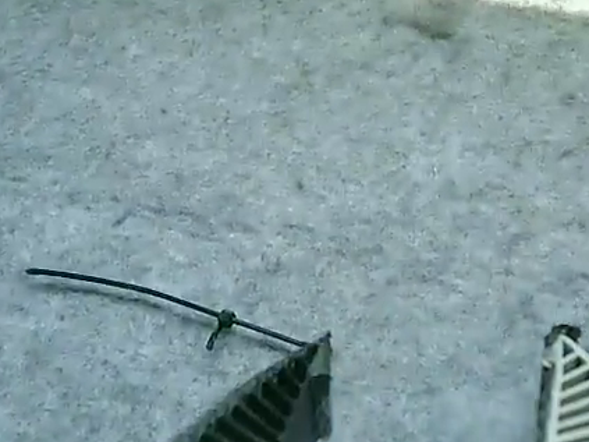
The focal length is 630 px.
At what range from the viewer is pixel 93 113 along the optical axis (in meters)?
0.275

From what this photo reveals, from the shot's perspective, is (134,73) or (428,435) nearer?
(428,435)

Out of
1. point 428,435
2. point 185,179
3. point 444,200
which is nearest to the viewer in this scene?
point 428,435

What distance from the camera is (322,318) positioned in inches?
8.15

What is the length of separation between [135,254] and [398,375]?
105mm

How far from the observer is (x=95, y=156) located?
0.857 feet

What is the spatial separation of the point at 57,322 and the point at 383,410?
115 millimetres

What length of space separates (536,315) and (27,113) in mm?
220

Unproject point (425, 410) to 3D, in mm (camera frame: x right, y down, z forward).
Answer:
(39, 57, 184)

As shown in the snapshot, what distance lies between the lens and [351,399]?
19.0 centimetres

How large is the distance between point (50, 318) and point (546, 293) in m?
0.168

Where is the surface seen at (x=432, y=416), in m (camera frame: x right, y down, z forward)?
(0.041, 0.059, 0.183)

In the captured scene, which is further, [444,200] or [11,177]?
[11,177]

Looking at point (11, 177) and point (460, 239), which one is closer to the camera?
point (460, 239)

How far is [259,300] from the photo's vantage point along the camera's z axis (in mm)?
214

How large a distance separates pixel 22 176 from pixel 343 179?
12.7 centimetres

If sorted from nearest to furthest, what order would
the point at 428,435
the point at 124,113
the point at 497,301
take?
the point at 428,435, the point at 497,301, the point at 124,113

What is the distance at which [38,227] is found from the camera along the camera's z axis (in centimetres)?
24.6

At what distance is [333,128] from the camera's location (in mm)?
252

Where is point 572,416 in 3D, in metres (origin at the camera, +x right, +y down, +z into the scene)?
(0.045, 0.031, 0.096)

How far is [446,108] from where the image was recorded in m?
0.249

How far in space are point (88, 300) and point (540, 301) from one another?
15.4cm

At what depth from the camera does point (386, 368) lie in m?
0.194
